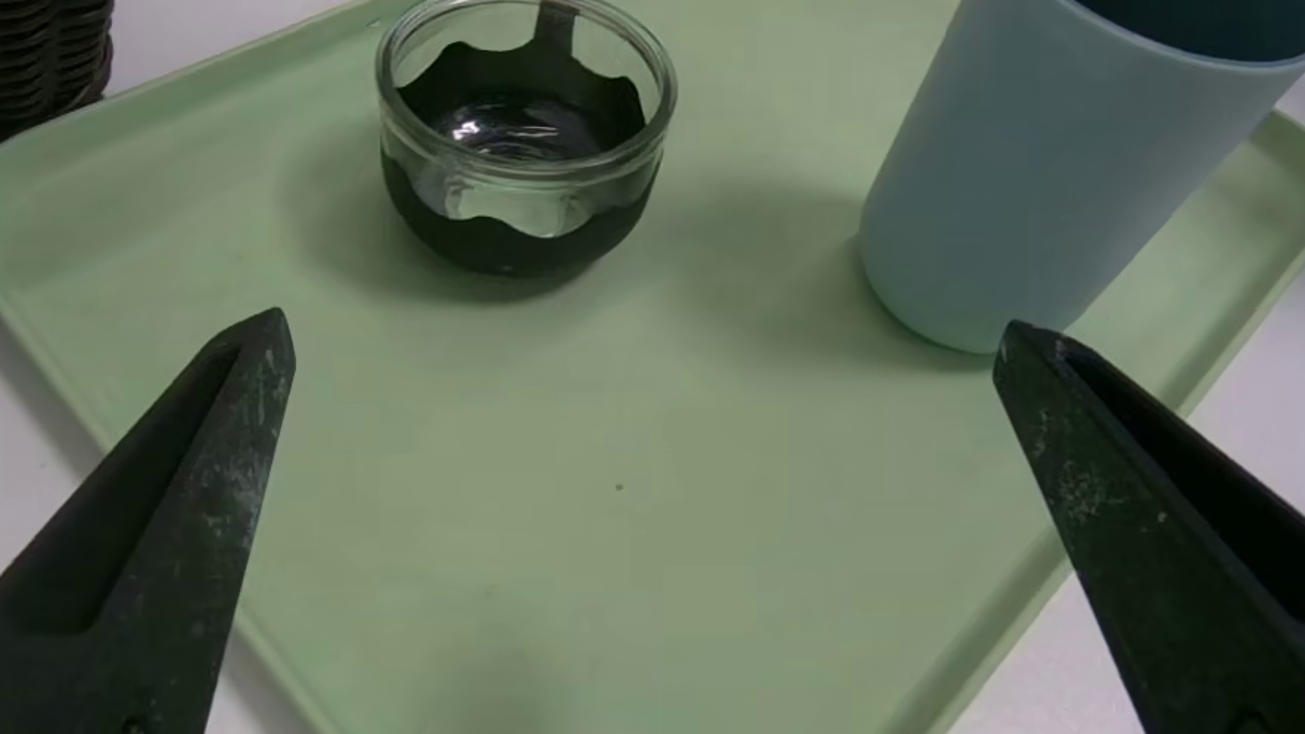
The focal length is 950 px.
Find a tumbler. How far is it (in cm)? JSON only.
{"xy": [1070, 118], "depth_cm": 20.0}
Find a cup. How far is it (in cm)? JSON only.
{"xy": [523, 133], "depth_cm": 27.7}
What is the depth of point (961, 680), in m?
0.211
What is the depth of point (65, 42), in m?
0.246
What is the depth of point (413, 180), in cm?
23.8
